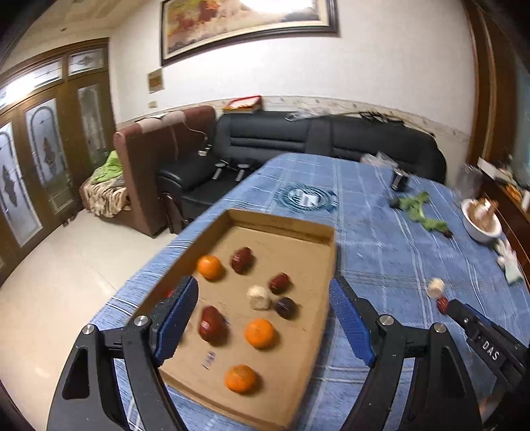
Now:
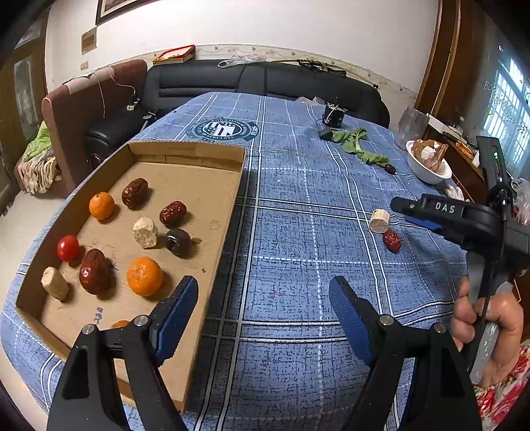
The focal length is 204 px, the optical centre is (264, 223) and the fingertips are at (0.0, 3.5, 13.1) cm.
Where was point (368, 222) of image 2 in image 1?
[427, 290]
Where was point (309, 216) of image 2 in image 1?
[382, 287]
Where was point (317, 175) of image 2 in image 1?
[389, 249]
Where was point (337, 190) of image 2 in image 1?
[404, 262]
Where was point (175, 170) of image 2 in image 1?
[271, 239]
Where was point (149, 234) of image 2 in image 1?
[262, 299]
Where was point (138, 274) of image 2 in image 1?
[256, 331]
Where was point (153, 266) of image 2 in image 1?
[268, 326]
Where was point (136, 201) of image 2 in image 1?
[243, 267]
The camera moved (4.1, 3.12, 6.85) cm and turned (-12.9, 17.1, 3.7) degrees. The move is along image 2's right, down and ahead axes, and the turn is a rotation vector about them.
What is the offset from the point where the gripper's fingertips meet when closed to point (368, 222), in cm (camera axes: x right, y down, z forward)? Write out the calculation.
In image 1: (427, 290)
Lens distortion: too large to triangulate
Estimated depth: about 25.0 cm
Right of the camera: about 14.2 cm
Down from the camera: about -0.1 cm
From the fingertips = (right, down, depth) - fingertips = (14.2, -0.1, 25.0) - (0.0, 3.5, 13.1) = (14.2, -3.6, 11.9) cm
Would closing now pinch that exact spot? no
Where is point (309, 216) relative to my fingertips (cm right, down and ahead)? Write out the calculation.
In image 1: (382, 287)
Lens distortion: too large to triangulate
Estimated depth: about 25.3 cm
Right of the camera = (x - centre x) * depth / focal length = (309 - 264) * 25.3 / 204 = 5.6 cm
Down from the camera = (y - centre y) * depth / focal length = (216 - 223) * 25.3 / 204 = -0.9 cm
From the fingertips = (right, down, depth) - fingertips = (5.6, -0.9, 25.3) - (0.0, 3.5, 13.1) = (5.6, -4.4, 12.2) cm
Would closing now pinch that exact spot? no
